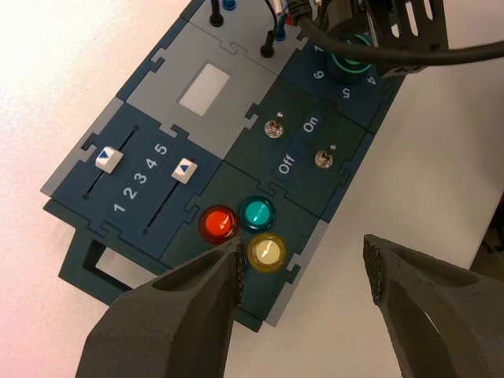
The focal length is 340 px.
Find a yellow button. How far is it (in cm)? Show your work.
Pixel: (266, 252)
Opposite edges: (266, 233), (266, 272)
Size in the image = 272 - 233 = 39 px
True size: about 3.2 cm
Distance from the camera = focal length * true size / size in the image = 340 * 3.2 / 39 = 27.9 cm
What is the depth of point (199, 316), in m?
0.082
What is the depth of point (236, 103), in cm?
30.8
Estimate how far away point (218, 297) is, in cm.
9.8
